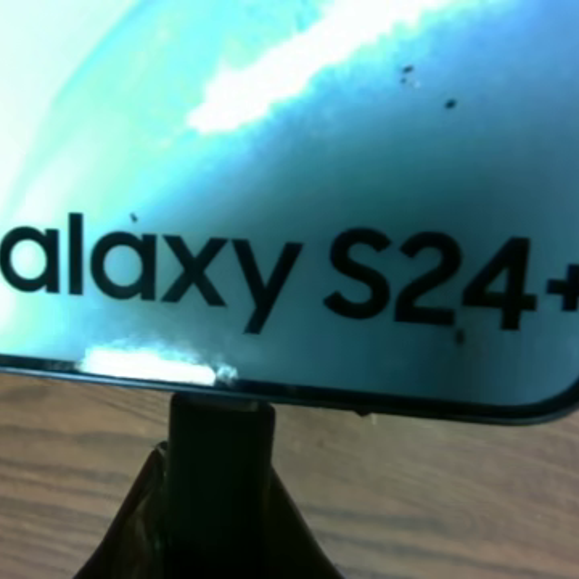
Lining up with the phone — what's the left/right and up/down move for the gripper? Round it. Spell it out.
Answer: right by one centimetre; up by six centimetres
